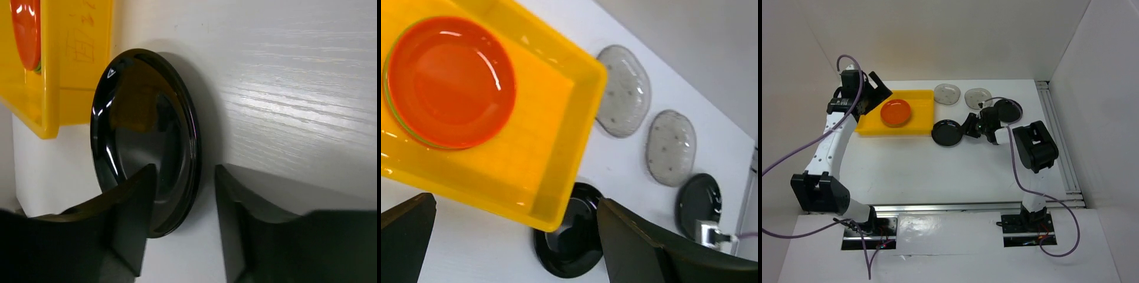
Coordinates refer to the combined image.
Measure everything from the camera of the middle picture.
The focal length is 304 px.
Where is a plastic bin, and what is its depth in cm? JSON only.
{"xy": [542, 134], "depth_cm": 45.3}
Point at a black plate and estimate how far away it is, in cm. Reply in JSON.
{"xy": [573, 233], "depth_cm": 48.7}
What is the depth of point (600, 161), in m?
0.514
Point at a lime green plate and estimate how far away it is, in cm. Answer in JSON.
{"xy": [388, 95], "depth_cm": 32.9}
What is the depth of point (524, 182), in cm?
44.1
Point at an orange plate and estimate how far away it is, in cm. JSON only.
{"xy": [450, 80], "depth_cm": 37.3}
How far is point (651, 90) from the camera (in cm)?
57.3
